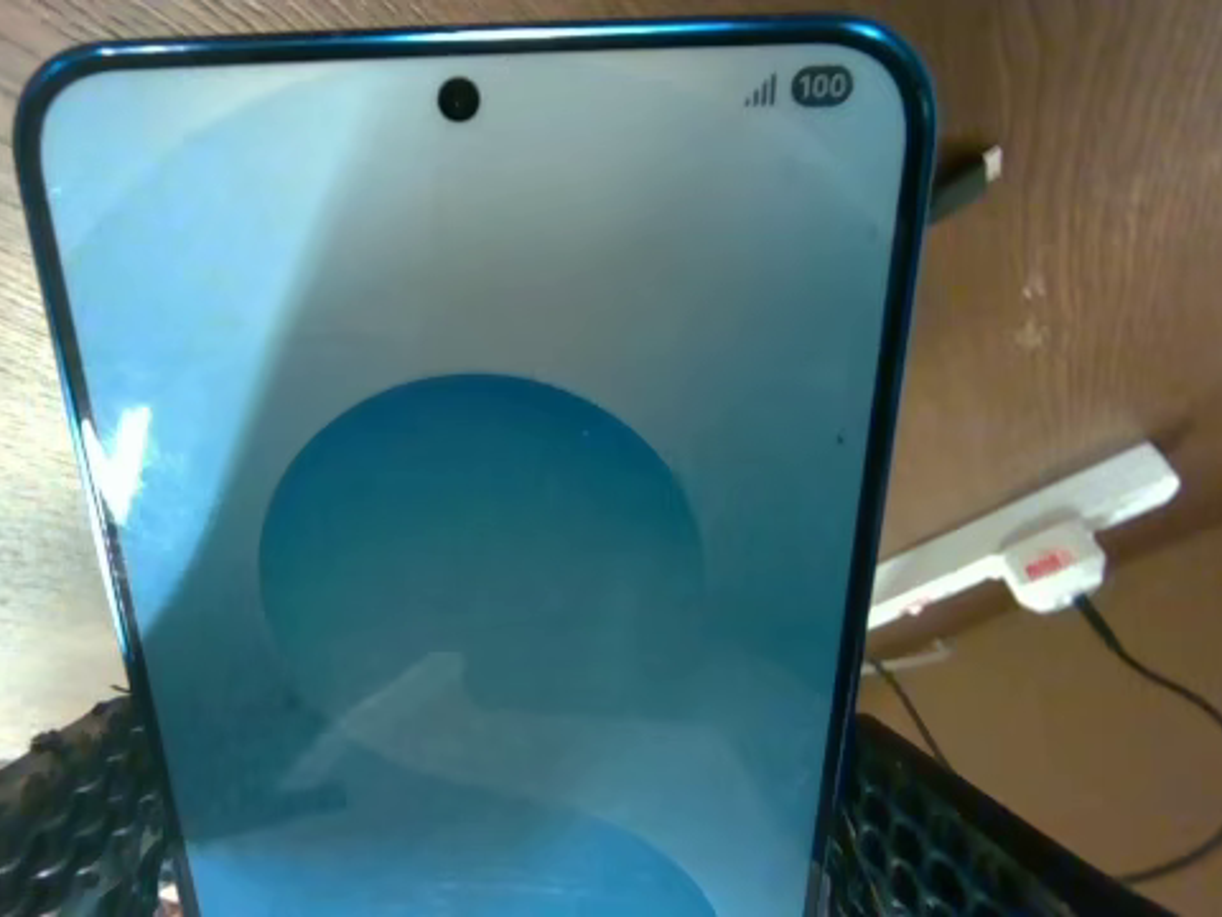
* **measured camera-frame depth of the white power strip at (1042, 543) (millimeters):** 472
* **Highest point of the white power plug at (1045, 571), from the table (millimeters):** 59
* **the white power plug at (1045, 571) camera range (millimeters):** 465
